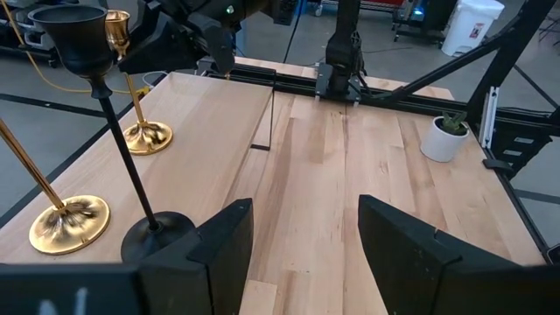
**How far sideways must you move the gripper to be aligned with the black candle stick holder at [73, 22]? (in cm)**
11.3 to the left

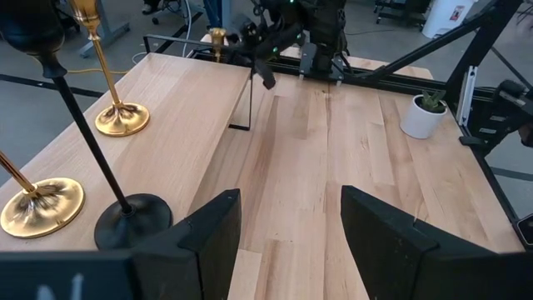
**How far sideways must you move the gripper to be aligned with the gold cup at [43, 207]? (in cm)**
23.1 to the left

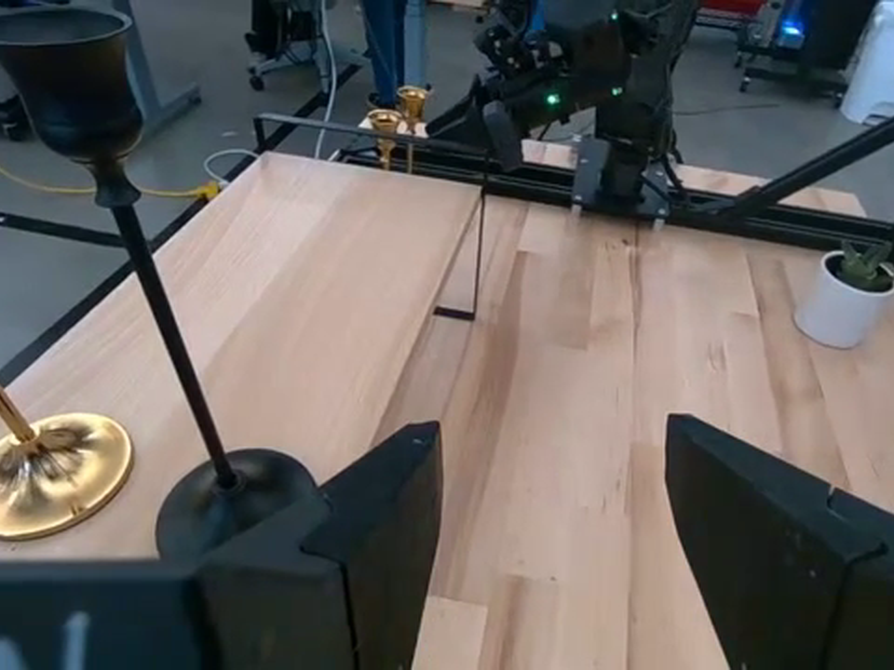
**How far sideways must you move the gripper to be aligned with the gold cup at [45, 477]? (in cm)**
21.6 to the left

